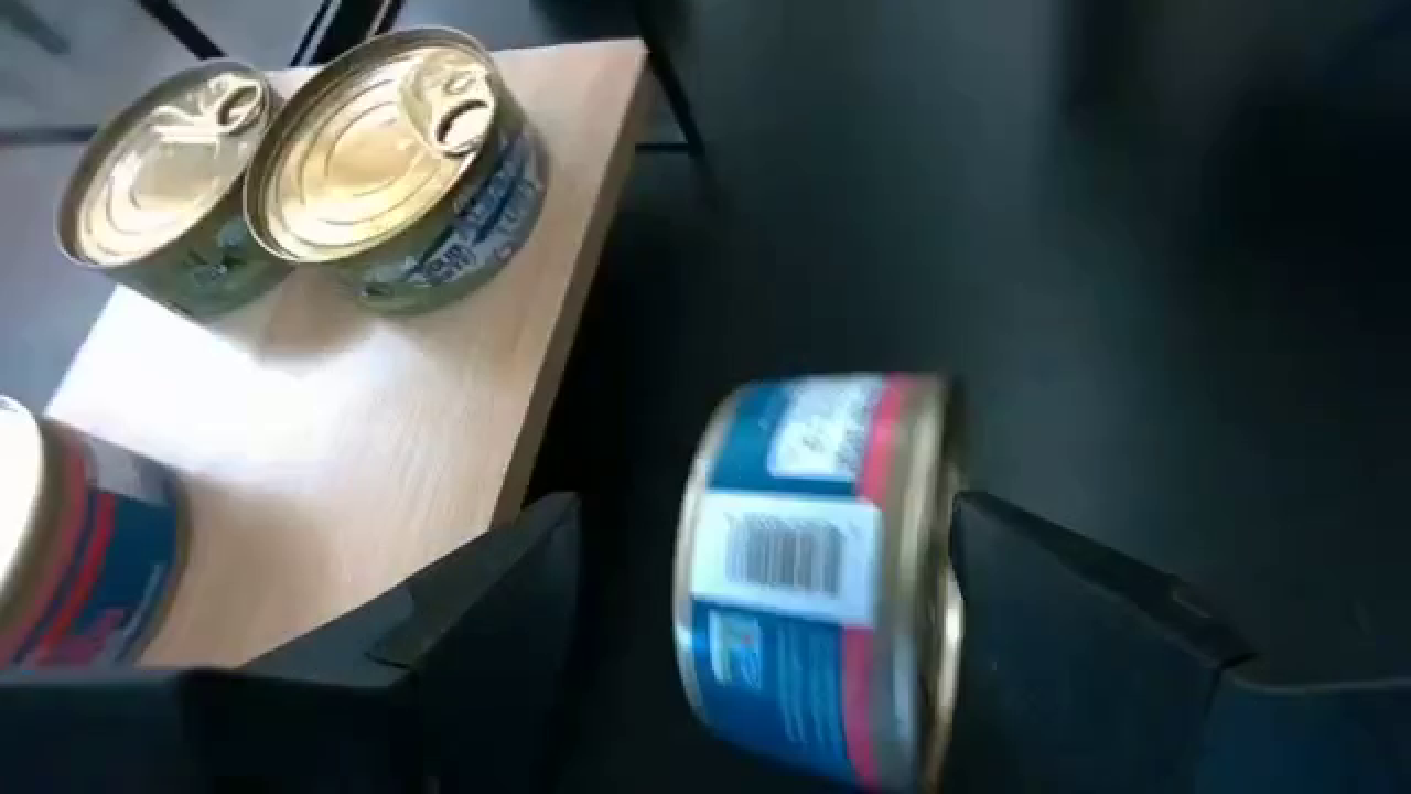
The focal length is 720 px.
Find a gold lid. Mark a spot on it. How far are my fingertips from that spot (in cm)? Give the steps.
Where the fingertips would meet: pixel (777, 528), depth: about 11.0 cm
Gold lid: pixel (380, 133), depth: about 20.5 cm
Ahead = object depth - fingertip depth = 20.5 - 11.0 = 9.5 cm
Right of the fingertips: about -10.6 cm
Down from the fingertips: about -9.7 cm
Total distance = sqrt(ahead^2 + right^2 + down^2) = sqrt(9.5^2 + (-10.6)^2 + (-9.7)^2) = 17.2 cm
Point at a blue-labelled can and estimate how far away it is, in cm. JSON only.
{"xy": [821, 614], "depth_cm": 11.9}
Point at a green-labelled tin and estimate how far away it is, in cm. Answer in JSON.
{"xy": [155, 230], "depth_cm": 22.3}
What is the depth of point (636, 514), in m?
0.217
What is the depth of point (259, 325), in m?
0.235
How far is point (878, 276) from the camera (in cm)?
22.5
